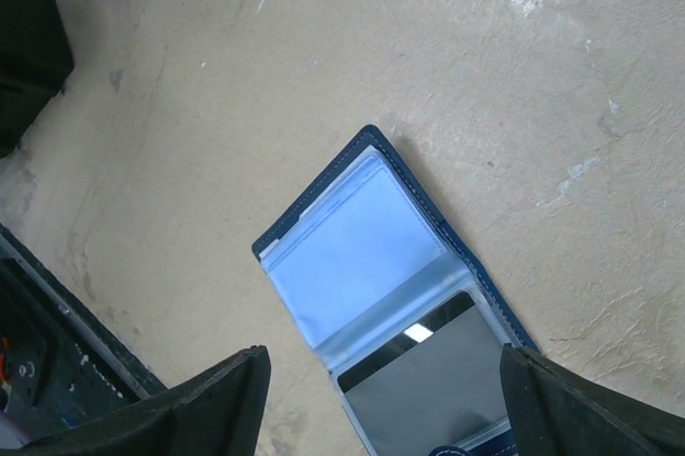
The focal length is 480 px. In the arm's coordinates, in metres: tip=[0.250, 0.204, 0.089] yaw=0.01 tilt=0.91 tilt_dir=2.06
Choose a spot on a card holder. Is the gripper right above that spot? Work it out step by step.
Card holder: pixel (407, 322)
Going straight down, the gripper lands at: (467, 305)
Error right in the image ≈ -0.029 m
Error up in the image ≈ -0.010 m
Image right, in the arm's axes = (cos(yaw), sin(yaw)) = (cos(0.01), sin(0.01)) = (1.000, 0.010)
Image up, in the arm's axes = (-sin(yaw), cos(yaw)) = (-0.010, 1.000)
Move = error right · image right + error up · image up = -0.029 · (1.000, 0.010) + (-0.010) · (-0.010, 1.000) = (-0.029, -0.010) m
Goal = tip + move = (0.250, 0.204) + (-0.029, -0.010) = (0.221, 0.194) m
Distance to move = √((-0.029)² + (-0.010)²) = 0.031 m
Lined up (within 0.02 m)? 0.031 ≥ 0.02, so no
